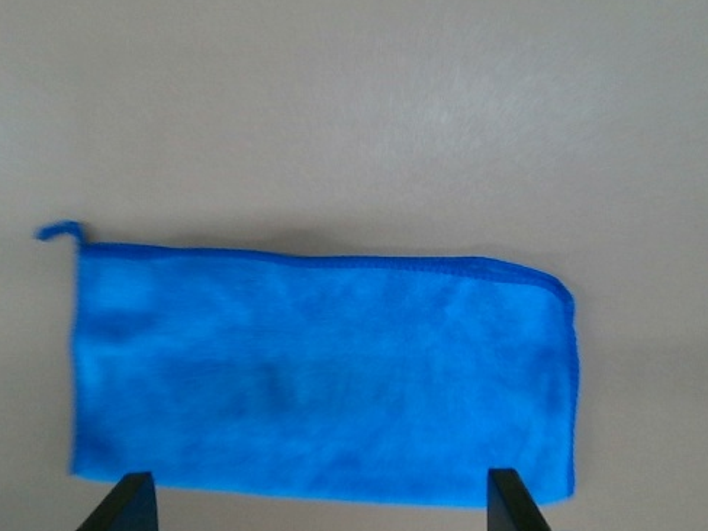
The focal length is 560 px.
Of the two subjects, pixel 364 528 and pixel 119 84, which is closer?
pixel 119 84

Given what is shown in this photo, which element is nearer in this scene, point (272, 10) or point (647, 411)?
point (272, 10)

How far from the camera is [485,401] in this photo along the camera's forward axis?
31.9 cm

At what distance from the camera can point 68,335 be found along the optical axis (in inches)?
12.96

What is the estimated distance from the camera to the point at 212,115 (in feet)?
1.01

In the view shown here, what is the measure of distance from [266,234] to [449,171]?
0.352ft

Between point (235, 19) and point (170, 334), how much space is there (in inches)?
6.97

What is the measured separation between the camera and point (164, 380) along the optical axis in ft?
1.07

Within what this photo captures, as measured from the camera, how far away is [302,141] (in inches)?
12.17

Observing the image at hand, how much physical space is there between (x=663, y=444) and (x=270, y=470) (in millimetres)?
234

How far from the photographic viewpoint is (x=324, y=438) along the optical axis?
32.7 cm

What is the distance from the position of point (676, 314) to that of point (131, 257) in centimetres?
31.1

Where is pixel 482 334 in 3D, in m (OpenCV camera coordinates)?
(0.072, 0.039, 0.313)

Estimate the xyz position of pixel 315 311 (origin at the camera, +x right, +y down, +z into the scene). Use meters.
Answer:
(-0.022, 0.026, 0.318)

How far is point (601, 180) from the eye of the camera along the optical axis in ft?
1.01

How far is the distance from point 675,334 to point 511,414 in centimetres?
10.4

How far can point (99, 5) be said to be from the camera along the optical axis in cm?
30.1

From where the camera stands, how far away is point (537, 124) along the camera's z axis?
30.4 centimetres

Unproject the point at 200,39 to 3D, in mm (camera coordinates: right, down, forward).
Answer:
(-82, -121, 302)

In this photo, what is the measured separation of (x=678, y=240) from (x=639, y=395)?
0.09m

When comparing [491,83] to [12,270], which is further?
[12,270]
